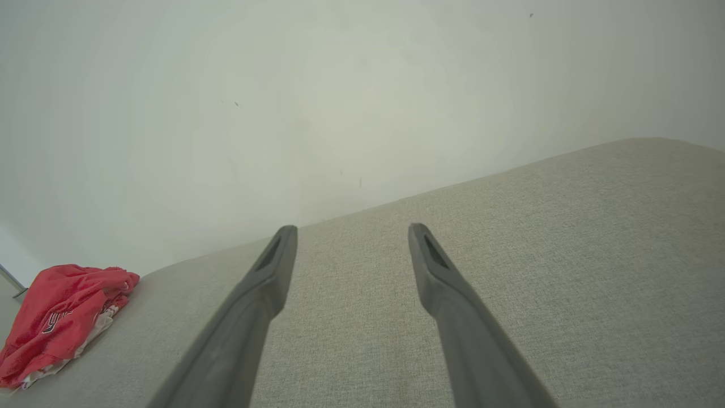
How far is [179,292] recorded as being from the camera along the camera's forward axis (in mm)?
447

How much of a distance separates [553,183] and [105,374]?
61.8cm

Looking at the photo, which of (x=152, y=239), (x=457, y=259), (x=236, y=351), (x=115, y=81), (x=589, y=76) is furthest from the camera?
(x=152, y=239)

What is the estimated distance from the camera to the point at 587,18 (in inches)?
17.44

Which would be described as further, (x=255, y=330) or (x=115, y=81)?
(x=115, y=81)

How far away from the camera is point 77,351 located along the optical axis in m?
0.391

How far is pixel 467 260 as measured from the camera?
279mm

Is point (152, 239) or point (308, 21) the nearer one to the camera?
point (308, 21)

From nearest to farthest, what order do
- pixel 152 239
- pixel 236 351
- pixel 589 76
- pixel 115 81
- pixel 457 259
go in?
pixel 236 351, pixel 457 259, pixel 589 76, pixel 115 81, pixel 152 239

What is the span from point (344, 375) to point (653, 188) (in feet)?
1.184

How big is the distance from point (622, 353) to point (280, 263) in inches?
8.56

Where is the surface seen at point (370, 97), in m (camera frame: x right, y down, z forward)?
(0.013, -0.253, 0.543)

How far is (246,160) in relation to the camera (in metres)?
0.634

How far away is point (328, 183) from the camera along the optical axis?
2.097 feet

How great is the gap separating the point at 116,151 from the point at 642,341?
37.70 inches

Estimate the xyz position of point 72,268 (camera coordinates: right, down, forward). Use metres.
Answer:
(-0.537, 0.078, 0.490)

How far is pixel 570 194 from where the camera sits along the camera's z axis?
1.039ft

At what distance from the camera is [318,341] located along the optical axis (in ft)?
0.848

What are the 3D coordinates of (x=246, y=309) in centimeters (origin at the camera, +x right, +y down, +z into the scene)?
(-3.1, 2.2, 7.3)

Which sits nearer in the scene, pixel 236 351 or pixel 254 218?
pixel 236 351

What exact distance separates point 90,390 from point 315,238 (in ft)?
1.100

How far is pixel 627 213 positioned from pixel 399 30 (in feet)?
1.467

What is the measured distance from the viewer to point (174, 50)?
0.541m
